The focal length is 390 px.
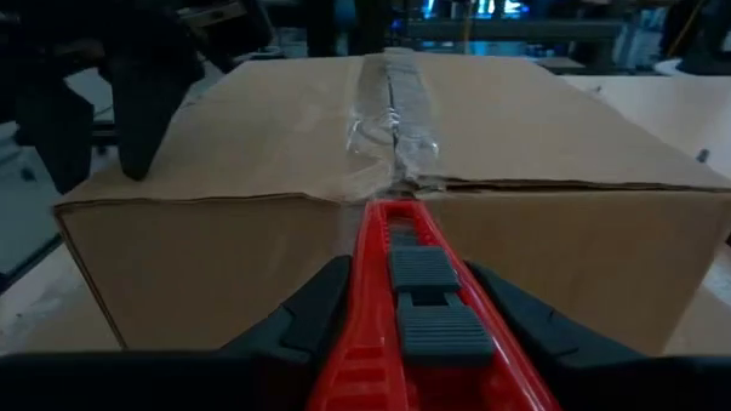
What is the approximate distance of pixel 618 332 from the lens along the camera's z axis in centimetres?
21.8

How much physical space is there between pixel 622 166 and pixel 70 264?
0.460 m

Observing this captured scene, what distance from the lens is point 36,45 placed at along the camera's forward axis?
190 mm

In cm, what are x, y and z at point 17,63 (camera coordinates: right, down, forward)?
(-17.0, -6.9, 19.1)

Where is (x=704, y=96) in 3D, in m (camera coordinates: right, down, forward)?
(0.783, -0.252, 0.890)

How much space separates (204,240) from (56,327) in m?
0.227

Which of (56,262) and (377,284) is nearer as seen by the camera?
(377,284)

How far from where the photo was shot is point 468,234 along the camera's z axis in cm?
18.7

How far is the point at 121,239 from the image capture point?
0.184 metres

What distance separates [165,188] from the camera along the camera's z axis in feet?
0.597

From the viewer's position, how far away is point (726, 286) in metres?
0.350

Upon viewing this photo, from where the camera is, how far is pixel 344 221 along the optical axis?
0.599 feet

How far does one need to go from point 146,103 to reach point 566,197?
0.203 metres

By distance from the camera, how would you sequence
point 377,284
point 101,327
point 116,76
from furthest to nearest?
point 101,327
point 116,76
point 377,284

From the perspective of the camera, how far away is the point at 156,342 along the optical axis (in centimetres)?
21.8

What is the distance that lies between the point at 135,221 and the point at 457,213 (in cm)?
14.9

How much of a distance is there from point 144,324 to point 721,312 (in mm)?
432

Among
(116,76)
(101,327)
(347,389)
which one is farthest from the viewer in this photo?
(101,327)

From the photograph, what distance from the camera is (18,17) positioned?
0.604 ft

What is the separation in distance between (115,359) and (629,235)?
217 millimetres

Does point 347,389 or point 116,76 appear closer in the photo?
point 347,389

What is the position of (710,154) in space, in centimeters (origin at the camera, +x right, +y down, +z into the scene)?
(54.2, -8.0, 60.4)

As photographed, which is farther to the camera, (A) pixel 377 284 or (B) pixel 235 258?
(B) pixel 235 258
